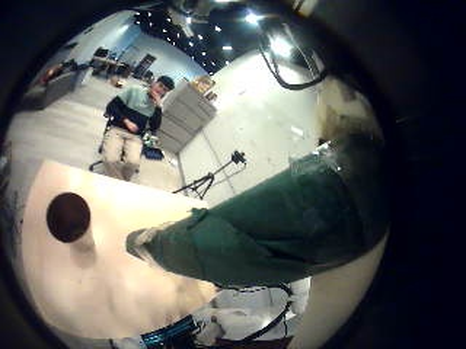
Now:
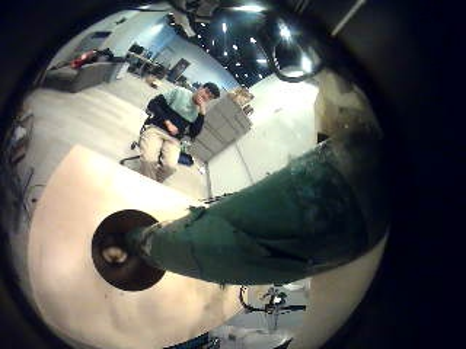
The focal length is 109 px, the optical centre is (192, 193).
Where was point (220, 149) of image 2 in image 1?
[189, 138]
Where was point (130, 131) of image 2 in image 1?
[95, 135]
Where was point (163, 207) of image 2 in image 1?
[121, 200]
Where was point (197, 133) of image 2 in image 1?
[156, 126]
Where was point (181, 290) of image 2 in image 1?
[147, 273]
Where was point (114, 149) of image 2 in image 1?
[82, 156]
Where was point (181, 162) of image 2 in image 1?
[151, 157]
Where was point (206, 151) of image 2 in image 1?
[175, 143]
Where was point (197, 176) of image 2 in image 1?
[169, 169]
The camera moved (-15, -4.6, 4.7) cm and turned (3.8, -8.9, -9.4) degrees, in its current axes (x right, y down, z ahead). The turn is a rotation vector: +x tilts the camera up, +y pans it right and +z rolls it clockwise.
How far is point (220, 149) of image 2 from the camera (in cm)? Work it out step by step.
Same point in image 1: (189, 138)
Lens distortion: small
Corrected for the turn = (189, 138) rotated by (-3.8, 8.9, 9.4) degrees = (214, 148)
Shift in x = 214 − 220 = -6 px, too small to triangulate
Estimated depth ≈ 224.1 cm
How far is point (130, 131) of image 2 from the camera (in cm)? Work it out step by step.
Same point in image 1: (95, 135)
Lens distortion: too large to triangulate
Estimated depth ≈ 142.6 cm
